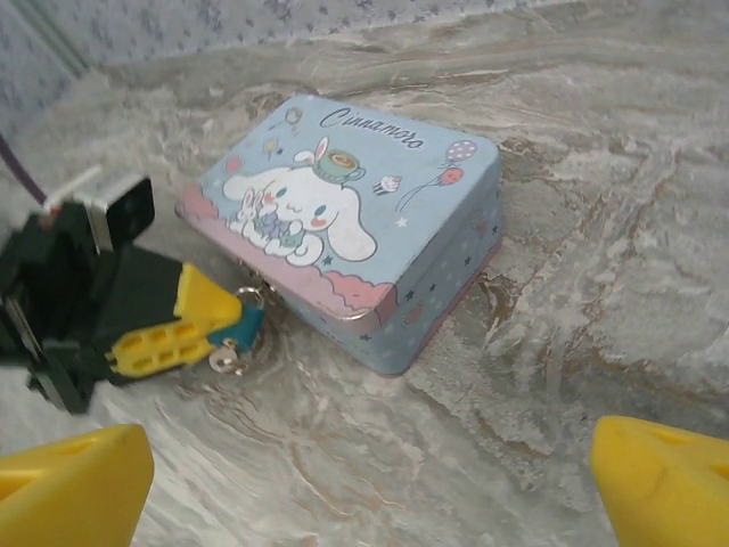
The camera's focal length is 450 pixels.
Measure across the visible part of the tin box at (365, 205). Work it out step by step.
Actual span ≈ 18.1 cm
Edges: (260, 125), (469, 285)
Span in the image = √((469 - 260)² + (285 - 125)²) = 263 px
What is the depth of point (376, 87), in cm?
43.8
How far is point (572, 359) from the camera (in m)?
0.234
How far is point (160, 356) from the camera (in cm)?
23.4
